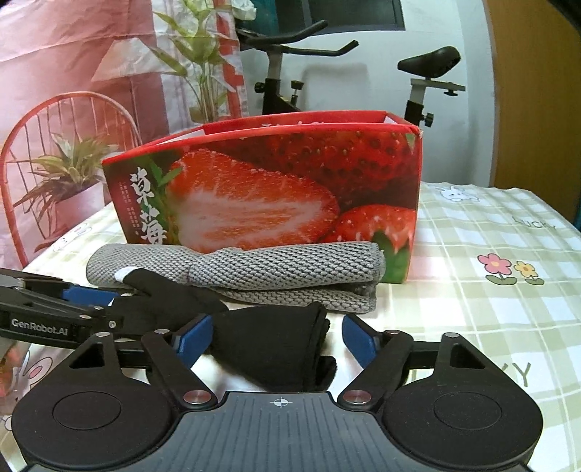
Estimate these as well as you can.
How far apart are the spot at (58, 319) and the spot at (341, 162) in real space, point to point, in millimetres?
204
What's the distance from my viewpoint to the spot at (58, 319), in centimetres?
11.0
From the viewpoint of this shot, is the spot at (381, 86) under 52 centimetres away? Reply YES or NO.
NO
